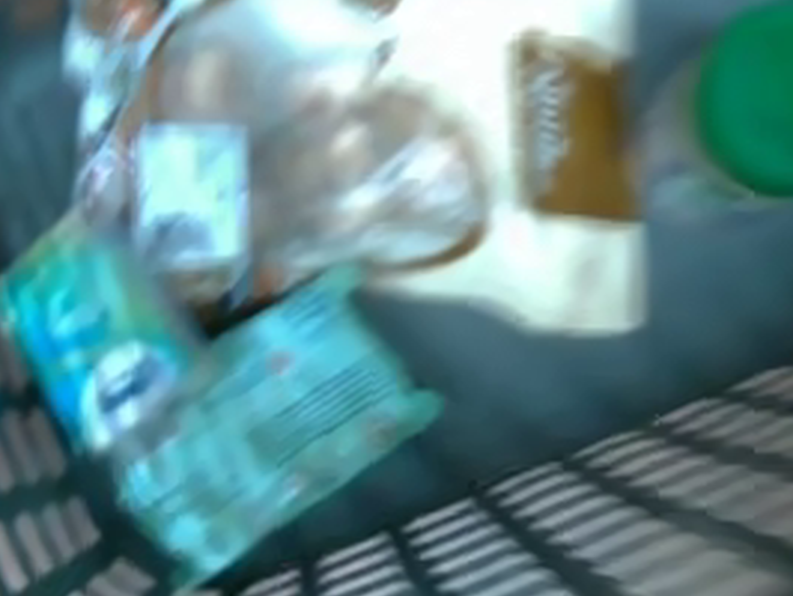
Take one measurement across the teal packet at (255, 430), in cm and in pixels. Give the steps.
Actual size ≈ 11.6 cm
Edge pixels: (131, 517), (378, 345)
Apparent size = √((378 − 131)² + (517 − 345)²) = 301 px
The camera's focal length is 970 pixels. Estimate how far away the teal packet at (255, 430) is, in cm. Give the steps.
Depth = focal length × actual size / apparent size = 970 × 11.6 / 301 = 37.4 cm
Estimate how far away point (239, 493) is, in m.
0.37
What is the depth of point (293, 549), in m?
0.38
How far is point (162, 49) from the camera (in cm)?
35.6
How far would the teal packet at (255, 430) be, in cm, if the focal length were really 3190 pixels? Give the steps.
Depth = focal length × actual size / apparent size = 3190 × 11.6 / 301 = 122.9 cm
